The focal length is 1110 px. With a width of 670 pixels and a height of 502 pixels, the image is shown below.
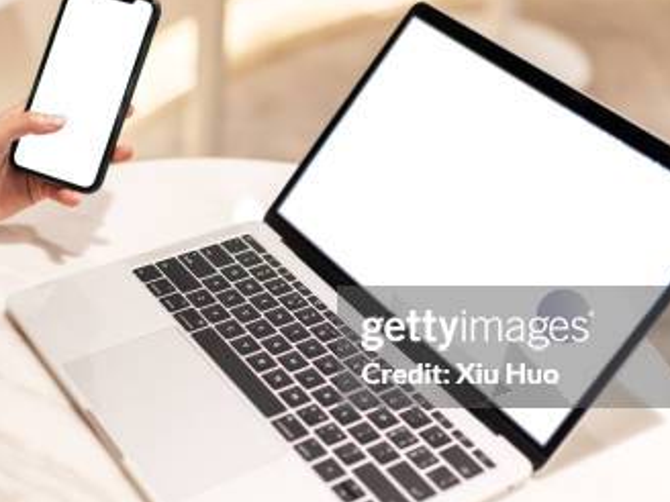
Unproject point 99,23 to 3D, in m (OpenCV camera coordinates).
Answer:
(-0.21, -0.21, 0.99)

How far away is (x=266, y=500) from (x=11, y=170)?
1.36ft

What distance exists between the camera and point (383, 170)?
3.03ft

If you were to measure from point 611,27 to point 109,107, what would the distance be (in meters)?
2.46

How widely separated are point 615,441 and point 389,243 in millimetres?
224

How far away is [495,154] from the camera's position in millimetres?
869

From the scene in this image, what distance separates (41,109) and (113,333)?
25 cm

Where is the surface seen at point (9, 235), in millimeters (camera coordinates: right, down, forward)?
(-290, -13, 970)

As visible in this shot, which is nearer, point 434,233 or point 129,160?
point 434,233

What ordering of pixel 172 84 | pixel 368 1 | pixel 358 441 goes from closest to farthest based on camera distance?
pixel 358 441
pixel 172 84
pixel 368 1

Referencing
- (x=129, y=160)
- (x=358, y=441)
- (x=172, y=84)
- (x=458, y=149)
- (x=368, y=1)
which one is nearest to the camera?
(x=358, y=441)

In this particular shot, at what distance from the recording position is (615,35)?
312cm

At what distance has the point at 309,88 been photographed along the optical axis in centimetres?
273

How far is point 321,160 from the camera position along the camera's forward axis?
0.97 m

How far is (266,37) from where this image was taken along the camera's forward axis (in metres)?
2.95

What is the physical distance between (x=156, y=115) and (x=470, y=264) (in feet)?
5.93

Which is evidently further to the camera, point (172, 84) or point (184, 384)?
point (172, 84)

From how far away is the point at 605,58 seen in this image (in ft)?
9.83

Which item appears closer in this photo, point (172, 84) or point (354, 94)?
point (354, 94)

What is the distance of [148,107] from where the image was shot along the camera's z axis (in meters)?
2.53

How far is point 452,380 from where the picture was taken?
2.70 ft

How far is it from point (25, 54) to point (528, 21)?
1.56 m

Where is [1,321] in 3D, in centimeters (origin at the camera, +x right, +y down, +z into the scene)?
(-26, 6, 87)
